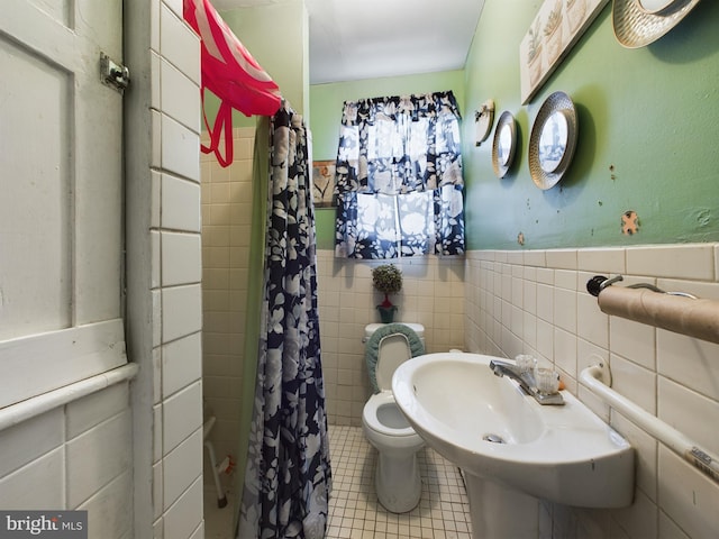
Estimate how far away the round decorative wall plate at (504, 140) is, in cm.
124.7
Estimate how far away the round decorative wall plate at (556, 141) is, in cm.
88.3
